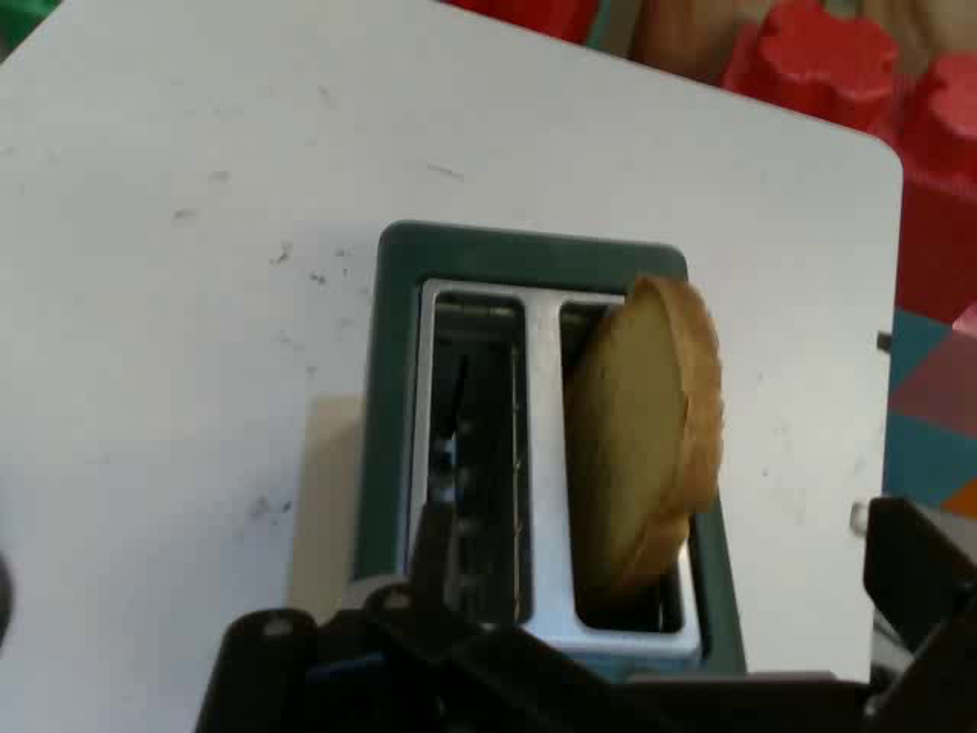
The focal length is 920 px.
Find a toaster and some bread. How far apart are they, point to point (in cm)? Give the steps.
Toaster: pixel (394, 458), depth ≈ 31.2 cm
Bread: pixel (651, 435), depth ≈ 29.4 cm
Gap across the image ≈ 8.4 cm
Depth gap = 31.2 - 29.4 = 1.8 cm
Straight-line distance = √(gap across the image² + depth gap²) = √(8.4² + 1.8²) = 8.6 cm
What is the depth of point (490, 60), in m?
0.661
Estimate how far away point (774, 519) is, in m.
0.488
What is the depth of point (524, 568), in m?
0.299
